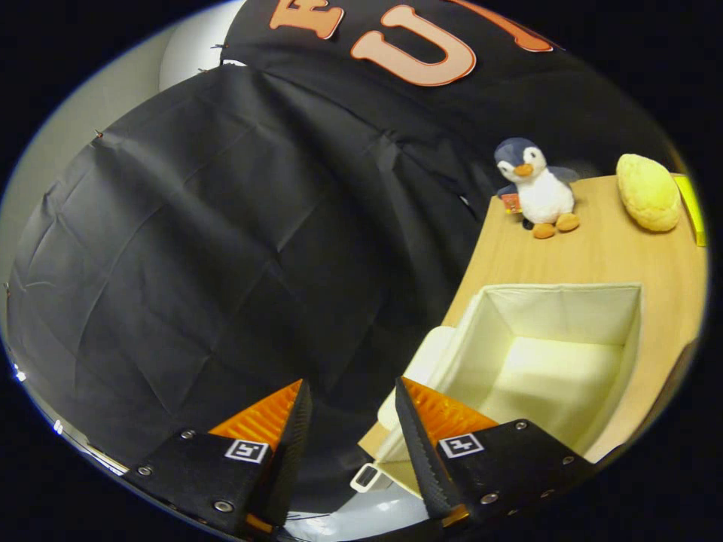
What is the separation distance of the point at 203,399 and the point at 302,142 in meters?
1.04

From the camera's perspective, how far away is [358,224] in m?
0.85

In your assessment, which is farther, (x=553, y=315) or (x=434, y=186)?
(x=434, y=186)

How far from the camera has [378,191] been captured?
883mm

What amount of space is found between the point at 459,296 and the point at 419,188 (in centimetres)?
55.5

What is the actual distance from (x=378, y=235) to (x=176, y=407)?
1002mm

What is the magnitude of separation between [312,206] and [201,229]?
360 mm

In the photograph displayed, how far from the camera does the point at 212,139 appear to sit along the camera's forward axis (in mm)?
615

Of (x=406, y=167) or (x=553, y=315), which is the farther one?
(x=406, y=167)

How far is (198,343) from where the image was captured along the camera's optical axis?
1.840 ft

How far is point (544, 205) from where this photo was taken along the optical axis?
388 millimetres

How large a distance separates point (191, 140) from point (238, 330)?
0.75m

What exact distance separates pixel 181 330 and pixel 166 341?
6.8 cm

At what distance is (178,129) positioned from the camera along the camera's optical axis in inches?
21.42

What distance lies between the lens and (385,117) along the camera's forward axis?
753 mm

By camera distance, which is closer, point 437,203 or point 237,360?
point 237,360

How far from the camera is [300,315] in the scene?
2.366ft

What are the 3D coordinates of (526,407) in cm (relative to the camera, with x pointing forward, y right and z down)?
(24.4, 24.5, 22.3)

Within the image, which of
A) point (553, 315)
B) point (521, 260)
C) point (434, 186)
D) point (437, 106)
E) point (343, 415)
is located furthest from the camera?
point (434, 186)

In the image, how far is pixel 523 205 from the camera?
442mm

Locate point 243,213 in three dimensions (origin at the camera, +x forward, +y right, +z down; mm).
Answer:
(666, -351, -203)

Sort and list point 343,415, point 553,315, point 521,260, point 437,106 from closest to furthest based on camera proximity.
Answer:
point 553,315, point 521,260, point 437,106, point 343,415

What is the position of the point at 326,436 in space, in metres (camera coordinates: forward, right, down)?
(0.703, -0.120, 0.690)
